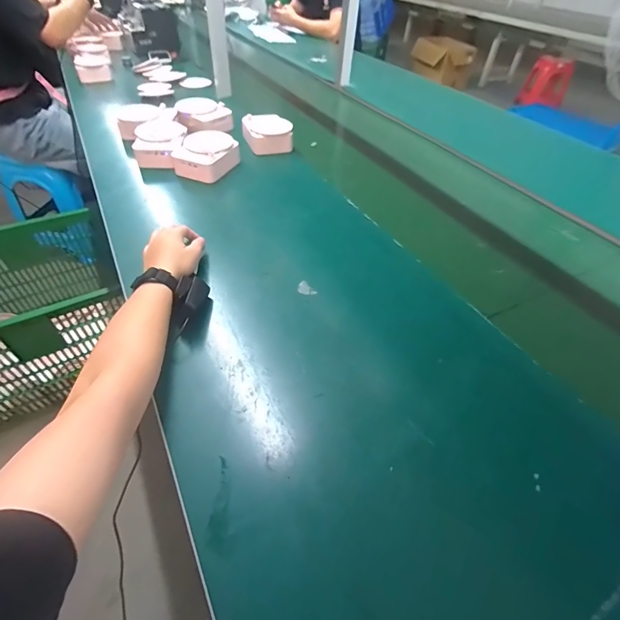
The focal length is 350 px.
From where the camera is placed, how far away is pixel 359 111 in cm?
121.4

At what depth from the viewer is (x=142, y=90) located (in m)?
1.068

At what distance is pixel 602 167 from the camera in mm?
1110

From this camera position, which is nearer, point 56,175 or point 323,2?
point 56,175

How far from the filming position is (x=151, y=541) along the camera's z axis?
0.839 m

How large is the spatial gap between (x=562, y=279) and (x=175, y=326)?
2.020 feet

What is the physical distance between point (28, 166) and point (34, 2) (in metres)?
0.546

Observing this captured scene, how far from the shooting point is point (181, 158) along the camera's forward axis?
2.375 ft

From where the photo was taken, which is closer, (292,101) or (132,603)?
(132,603)

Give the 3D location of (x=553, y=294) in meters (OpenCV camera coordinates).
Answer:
(0.383, -0.025, 0.550)

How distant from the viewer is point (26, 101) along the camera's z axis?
1.297 metres

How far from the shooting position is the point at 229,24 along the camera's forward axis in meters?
2.019

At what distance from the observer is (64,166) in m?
1.397

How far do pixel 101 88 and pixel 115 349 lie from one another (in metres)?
1.263

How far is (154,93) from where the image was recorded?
1071 mm

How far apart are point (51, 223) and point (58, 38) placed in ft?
2.082

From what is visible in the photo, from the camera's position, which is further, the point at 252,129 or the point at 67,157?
the point at 67,157

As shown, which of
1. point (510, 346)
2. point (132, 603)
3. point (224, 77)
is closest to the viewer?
point (510, 346)

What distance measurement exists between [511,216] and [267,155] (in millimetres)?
564

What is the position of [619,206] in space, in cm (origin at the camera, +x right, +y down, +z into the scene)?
(93.5, -31.3, 105.6)

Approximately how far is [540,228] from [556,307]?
26.4cm

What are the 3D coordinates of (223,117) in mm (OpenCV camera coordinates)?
(-219, -489, 891)

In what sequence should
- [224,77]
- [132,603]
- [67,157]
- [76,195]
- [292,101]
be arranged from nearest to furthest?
[132,603] → [224,77] → [67,157] → [76,195] → [292,101]
